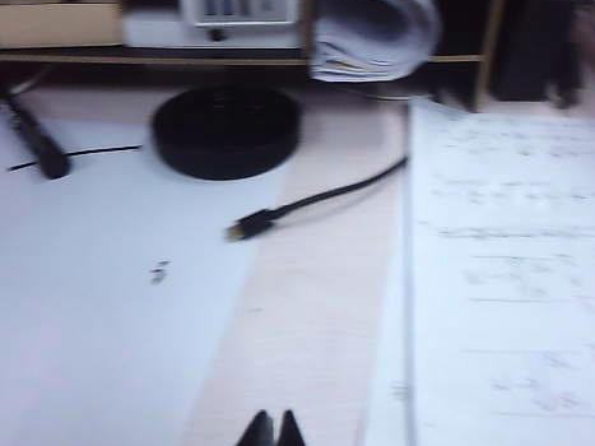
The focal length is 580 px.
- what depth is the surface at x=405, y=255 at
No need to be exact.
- 12 inches
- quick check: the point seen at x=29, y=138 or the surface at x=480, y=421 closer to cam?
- the surface at x=480, y=421
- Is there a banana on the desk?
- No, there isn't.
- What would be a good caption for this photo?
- A blurry view of a desk with papers, a black cable and a round black base beneath a shelf.
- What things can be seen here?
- Black cable, round black base, sheets of paper, rolled-up paper, shelf, gripper tips
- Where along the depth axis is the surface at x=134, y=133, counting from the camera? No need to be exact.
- 16 inches
